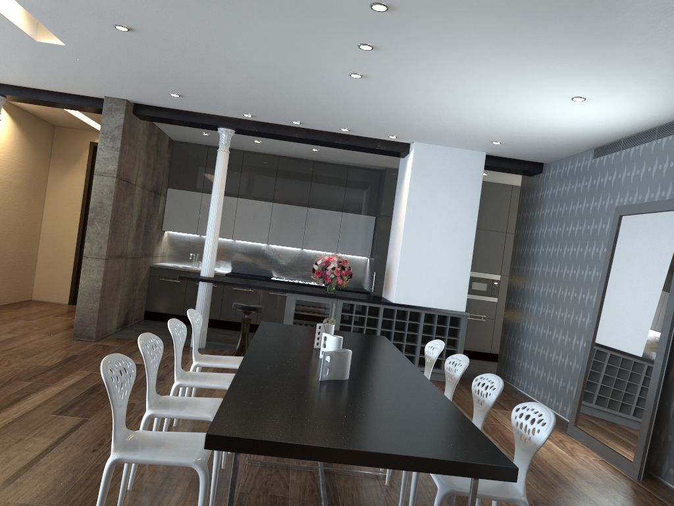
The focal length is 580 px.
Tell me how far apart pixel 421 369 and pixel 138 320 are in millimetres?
4509

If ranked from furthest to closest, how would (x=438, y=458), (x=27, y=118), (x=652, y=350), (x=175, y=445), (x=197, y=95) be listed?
(x=27, y=118), (x=197, y=95), (x=652, y=350), (x=175, y=445), (x=438, y=458)

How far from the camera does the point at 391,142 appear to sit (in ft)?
25.2

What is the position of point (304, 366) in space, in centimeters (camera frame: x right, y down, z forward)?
(-20, 71, 365)

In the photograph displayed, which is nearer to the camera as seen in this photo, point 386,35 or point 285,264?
point 386,35

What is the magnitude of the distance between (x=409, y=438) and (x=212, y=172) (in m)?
8.11

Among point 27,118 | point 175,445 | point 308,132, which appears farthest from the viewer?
point 27,118

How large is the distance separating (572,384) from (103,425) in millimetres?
4698

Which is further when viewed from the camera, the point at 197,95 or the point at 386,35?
the point at 197,95

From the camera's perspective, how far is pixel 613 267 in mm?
5652

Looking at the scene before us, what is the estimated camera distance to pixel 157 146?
8.88 m

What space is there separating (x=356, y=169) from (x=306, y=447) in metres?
8.17

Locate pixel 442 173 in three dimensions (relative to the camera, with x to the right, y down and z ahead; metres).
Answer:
(1.35, -1.01, 7.44)

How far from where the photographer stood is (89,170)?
392 inches

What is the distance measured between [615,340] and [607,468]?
3.80ft

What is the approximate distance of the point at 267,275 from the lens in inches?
406

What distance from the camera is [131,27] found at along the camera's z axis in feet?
14.9

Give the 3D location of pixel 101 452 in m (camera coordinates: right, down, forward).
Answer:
(-1.51, 1.27, 3.72)

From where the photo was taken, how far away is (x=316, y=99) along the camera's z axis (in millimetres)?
5985

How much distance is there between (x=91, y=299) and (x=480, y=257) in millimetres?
6028

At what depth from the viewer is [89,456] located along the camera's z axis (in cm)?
364

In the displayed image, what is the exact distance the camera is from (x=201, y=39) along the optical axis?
4628mm

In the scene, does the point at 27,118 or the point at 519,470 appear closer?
the point at 519,470
